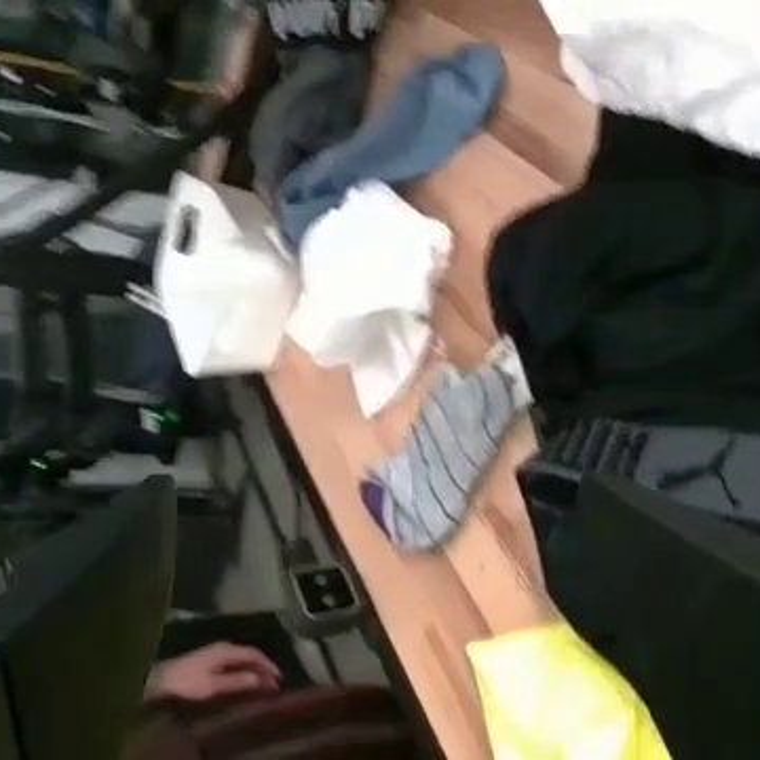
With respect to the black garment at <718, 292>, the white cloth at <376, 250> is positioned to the left in the frame.
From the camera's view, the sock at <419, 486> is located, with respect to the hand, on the right.
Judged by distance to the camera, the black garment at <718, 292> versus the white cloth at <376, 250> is closer.
